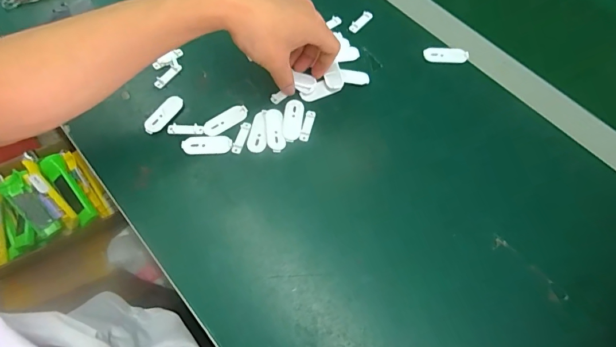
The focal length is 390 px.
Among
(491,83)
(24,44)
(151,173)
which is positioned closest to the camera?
(24,44)

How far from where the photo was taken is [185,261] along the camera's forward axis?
34.9 centimetres

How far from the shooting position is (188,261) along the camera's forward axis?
0.35 metres

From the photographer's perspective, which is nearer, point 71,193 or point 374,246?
point 374,246

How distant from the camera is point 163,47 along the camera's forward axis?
0.33m

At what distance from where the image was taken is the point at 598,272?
13.60 inches

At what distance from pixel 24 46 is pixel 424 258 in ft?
1.22

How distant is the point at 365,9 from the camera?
0.48 metres

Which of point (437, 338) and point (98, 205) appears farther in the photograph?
point (98, 205)

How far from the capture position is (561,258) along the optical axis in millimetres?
351

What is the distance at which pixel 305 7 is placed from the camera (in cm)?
36.1

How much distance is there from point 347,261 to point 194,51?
30.0 cm

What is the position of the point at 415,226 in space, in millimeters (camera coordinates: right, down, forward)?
(101, 50, 366)

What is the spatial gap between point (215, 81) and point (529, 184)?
1.134ft

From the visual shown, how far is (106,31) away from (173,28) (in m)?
0.05

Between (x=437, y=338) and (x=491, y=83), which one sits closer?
(x=437, y=338)

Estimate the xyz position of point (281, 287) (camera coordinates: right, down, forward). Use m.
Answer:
(-0.023, 0.100, 0.342)

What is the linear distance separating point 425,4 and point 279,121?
0.25 metres

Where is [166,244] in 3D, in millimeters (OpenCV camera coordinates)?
(-129, 64, 353)

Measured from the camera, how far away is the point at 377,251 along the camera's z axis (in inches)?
14.01

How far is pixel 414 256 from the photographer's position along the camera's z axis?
1.164 ft

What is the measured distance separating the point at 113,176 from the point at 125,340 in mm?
177

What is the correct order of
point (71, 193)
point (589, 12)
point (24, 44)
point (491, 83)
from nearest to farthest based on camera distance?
point (24, 44)
point (491, 83)
point (589, 12)
point (71, 193)
